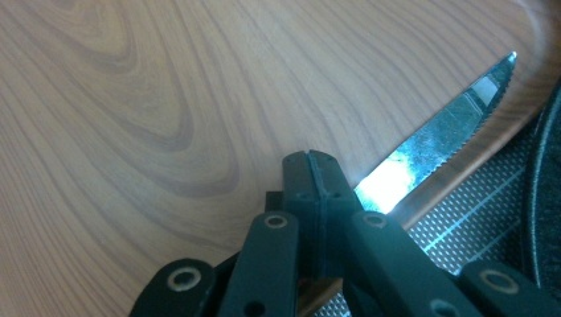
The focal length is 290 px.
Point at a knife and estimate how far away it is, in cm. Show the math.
Position in the image: (425, 151)
Endpoints: (430, 119), (457, 150)
Size in the image = √((457 − 430)² + (150 − 119)²) = 41 px
Actual size ≈ 1.5 cm
Depth = focal length × actual size ÷ size in the image = 290 × 1.5 ÷ 41 = 10.6 cm
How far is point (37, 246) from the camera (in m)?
0.124
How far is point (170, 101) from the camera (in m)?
0.123
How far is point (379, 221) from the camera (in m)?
0.071
